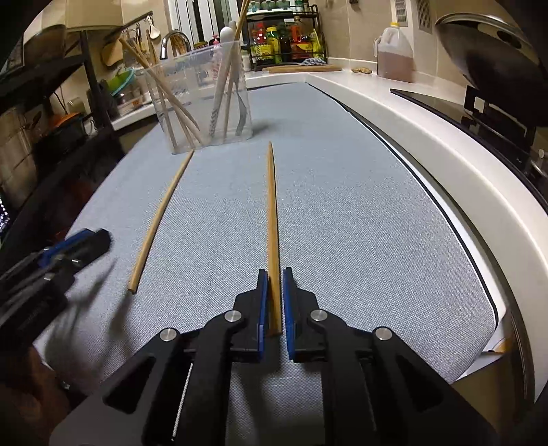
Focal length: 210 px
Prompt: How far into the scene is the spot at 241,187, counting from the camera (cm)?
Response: It's roughly 20.7 cm from the lens.

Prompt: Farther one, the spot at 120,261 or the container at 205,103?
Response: I'd go with the container at 205,103.

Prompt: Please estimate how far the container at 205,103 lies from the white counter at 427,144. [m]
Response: 0.291 m

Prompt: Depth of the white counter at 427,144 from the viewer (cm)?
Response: It's about 15.8 cm away.

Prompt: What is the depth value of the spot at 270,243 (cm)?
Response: It's roughly 15.3 cm from the lens.

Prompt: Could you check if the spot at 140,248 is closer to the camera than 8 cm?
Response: Nope

